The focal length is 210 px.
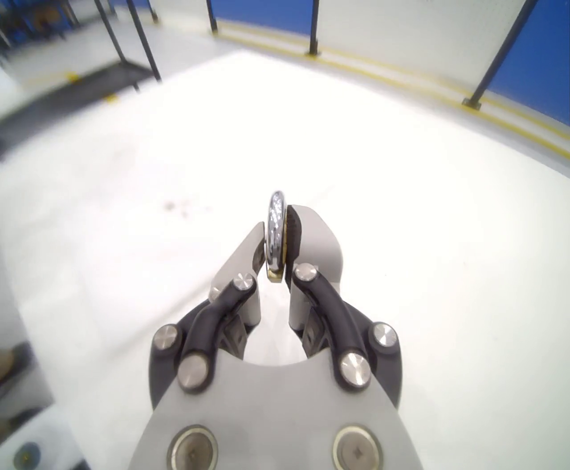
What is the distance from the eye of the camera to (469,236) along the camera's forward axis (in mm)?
226

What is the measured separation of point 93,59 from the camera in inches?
83.94

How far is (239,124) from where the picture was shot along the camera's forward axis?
0.343 metres

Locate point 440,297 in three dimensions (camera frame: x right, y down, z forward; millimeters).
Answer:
(149, 65, 191)

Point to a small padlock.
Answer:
[274, 231]

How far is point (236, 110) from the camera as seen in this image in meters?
0.369

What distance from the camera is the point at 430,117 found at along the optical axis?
1.132 ft

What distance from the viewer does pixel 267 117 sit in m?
0.354

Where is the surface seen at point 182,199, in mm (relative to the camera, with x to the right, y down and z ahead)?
(-117, -33, 257)

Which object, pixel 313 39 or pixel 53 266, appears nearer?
pixel 53 266

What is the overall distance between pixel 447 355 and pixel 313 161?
251 millimetres

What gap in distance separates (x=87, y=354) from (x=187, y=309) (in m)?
0.088

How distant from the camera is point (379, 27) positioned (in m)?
1.611

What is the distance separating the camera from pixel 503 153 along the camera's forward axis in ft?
0.970

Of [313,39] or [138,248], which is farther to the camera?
[313,39]

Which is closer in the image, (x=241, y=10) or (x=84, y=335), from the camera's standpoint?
(x=84, y=335)

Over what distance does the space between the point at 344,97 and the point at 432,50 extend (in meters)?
1.868

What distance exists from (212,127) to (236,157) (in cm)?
9.1
